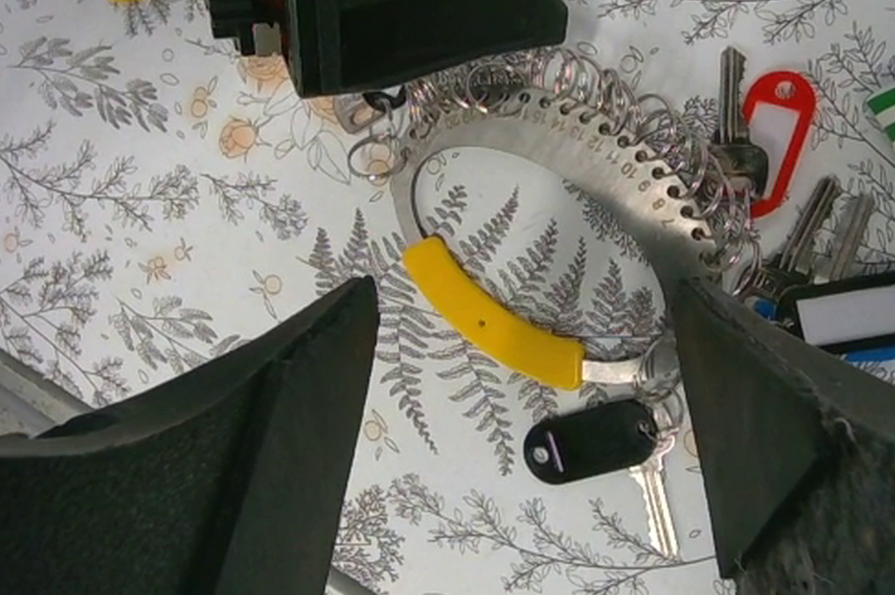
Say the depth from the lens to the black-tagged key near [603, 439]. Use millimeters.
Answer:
242 millimeters
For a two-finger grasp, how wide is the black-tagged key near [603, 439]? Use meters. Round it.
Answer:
0.02 meters
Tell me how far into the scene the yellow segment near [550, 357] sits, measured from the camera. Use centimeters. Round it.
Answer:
25 centimeters
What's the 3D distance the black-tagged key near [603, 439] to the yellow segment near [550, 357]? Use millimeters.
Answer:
33 millimeters
